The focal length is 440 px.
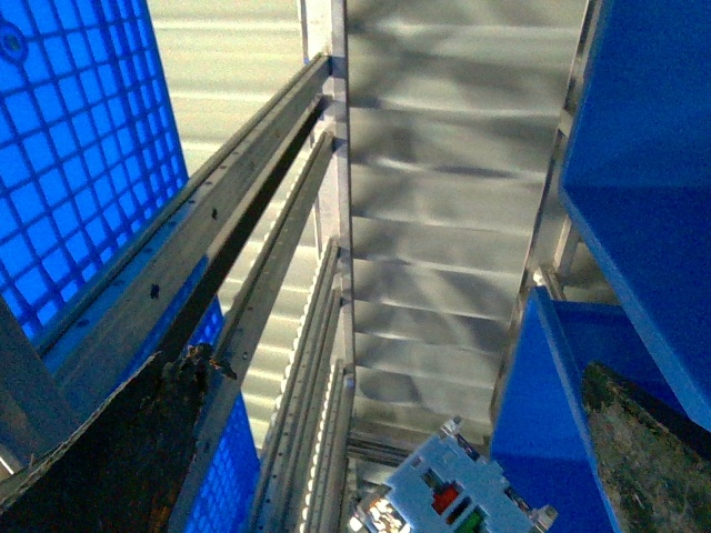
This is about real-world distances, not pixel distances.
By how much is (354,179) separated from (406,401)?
2.117 feet

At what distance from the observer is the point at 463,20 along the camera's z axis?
751mm

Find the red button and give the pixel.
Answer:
(451, 499)

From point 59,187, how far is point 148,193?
0.287 ft

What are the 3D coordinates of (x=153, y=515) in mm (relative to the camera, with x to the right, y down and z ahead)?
(-36, 44, 78)

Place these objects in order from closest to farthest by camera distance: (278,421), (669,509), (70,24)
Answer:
(669,509) < (70,24) < (278,421)

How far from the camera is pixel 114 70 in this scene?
0.276m

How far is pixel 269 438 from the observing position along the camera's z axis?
2.070ft

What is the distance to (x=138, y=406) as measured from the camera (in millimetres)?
76

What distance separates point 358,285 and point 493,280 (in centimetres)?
31.7

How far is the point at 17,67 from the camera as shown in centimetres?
20.6

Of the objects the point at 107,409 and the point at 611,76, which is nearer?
the point at 107,409

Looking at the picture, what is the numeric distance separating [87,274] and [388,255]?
0.798 m

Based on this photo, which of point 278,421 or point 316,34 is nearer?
point 278,421

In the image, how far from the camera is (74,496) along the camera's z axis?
6.0 cm

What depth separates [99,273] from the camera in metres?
0.251

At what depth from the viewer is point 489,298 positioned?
1.026m

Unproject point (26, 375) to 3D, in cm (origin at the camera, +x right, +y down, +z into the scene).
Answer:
(-11.3, 3.6, 15.1)
